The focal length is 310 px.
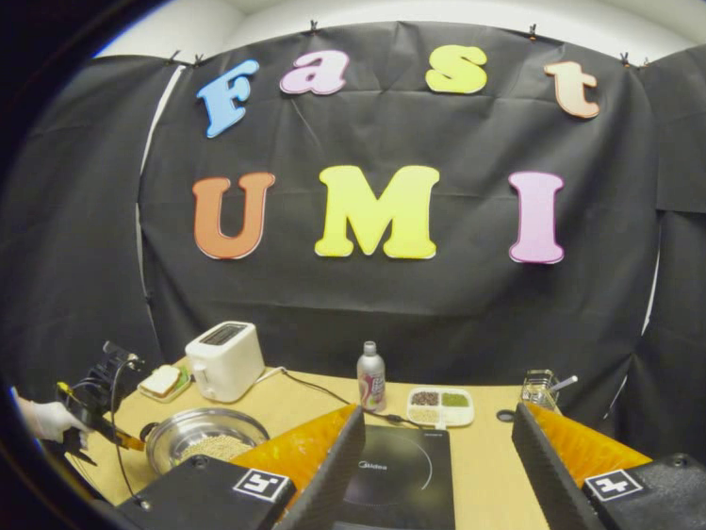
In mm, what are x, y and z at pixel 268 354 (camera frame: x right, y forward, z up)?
(-305, 976, -329)

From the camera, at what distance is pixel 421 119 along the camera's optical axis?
2.678 ft

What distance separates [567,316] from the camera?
72.3 cm

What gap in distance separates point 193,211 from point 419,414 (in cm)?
100.8

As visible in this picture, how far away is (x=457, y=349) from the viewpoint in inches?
32.60

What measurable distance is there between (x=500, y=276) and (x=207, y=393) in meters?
0.875

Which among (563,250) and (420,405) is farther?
(563,250)

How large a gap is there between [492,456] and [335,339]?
0.601 m

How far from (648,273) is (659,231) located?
0.174 metres

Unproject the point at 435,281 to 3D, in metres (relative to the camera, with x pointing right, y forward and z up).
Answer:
(0.229, 0.833, -0.052)

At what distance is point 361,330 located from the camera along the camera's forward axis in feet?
2.946

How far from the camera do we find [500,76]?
0.734 metres

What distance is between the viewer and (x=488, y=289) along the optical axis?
0.791m

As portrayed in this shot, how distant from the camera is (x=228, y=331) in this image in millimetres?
779

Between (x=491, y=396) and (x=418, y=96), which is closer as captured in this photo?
(x=491, y=396)

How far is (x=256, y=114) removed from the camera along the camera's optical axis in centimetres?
91.3

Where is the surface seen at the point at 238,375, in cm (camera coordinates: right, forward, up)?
(-31.5, 70.3, -30.6)

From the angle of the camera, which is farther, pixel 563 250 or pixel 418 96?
pixel 418 96

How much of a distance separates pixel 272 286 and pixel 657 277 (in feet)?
4.062

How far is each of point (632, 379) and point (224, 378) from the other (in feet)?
4.044

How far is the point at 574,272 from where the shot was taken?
27.93 inches
